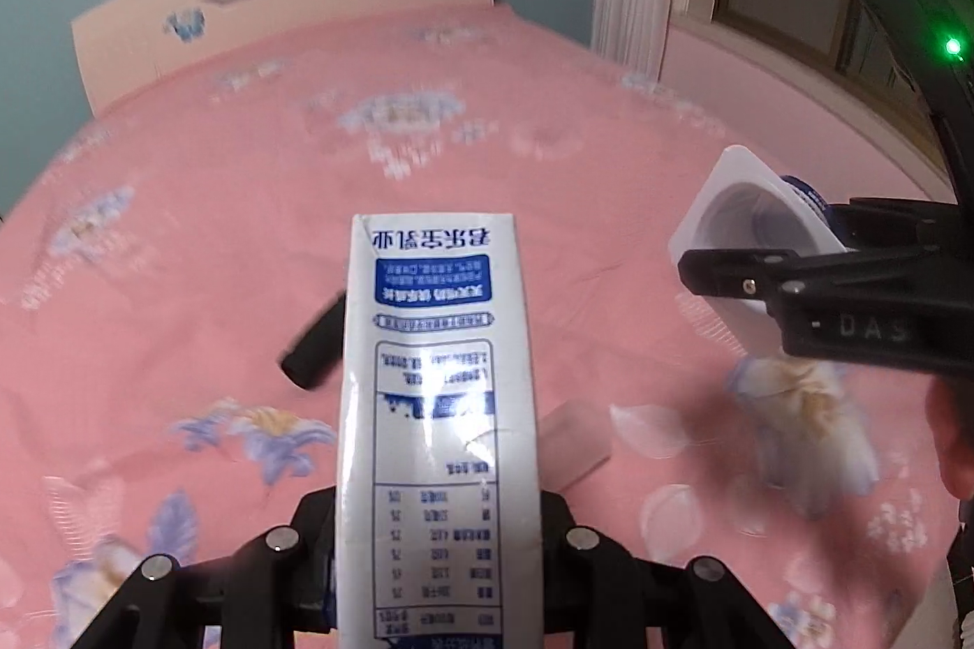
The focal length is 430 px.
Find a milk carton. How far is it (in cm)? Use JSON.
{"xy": [440, 483], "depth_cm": 7.0}
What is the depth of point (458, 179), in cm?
49.9
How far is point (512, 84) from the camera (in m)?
0.727
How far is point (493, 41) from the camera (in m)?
0.990
